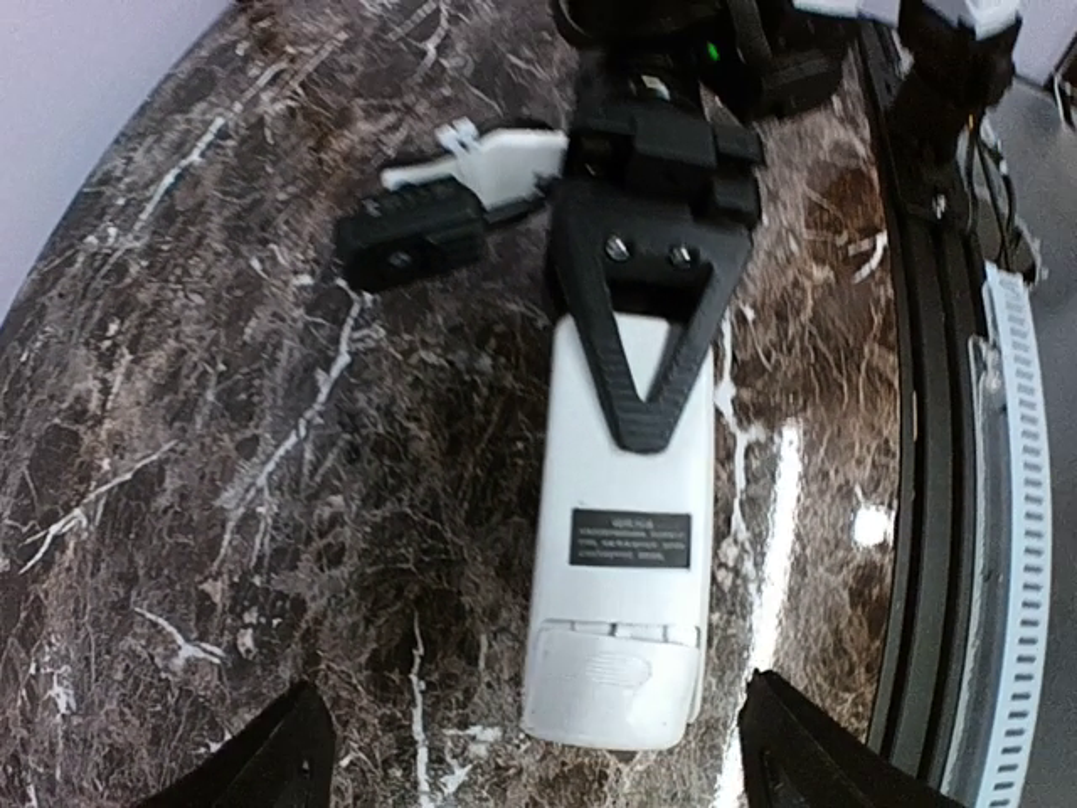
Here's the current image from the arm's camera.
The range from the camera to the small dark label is 16.5 centimetres.
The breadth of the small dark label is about 1.6 centimetres.
